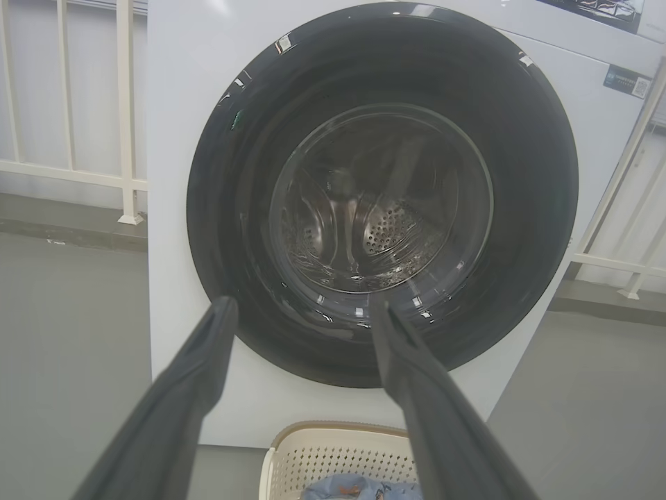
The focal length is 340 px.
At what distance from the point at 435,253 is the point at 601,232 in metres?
1.472

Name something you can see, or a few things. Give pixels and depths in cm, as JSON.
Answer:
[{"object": "basket", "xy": [334, 455], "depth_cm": 55.2}]

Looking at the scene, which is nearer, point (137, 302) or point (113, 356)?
point (113, 356)

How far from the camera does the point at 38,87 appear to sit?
3.690 feet

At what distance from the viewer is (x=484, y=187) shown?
463 mm

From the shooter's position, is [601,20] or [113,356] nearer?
[601,20]

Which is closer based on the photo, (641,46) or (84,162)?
(641,46)

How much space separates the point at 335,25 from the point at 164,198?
274mm

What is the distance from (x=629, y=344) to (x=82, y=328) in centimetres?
186.2

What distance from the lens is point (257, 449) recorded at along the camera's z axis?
60.7 cm

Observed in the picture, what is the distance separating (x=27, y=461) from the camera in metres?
0.491

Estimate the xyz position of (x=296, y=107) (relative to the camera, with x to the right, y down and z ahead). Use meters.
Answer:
(-0.041, -0.157, 0.385)

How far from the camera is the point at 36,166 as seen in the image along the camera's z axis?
3.957 ft

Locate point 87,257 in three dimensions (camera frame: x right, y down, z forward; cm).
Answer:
(-87.1, 2.8, 114.8)

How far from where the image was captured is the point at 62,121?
1177 mm

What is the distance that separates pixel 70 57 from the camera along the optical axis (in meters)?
1.108

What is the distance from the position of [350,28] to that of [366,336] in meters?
0.383

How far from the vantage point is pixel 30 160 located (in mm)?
1211
